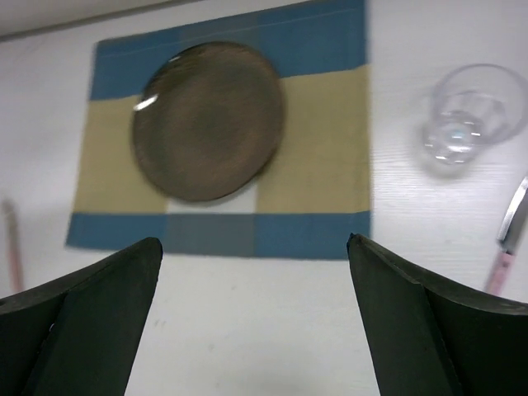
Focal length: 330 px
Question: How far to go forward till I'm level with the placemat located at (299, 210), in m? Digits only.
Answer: 0.179

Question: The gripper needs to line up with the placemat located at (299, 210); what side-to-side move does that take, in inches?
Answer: 2.0 to the right

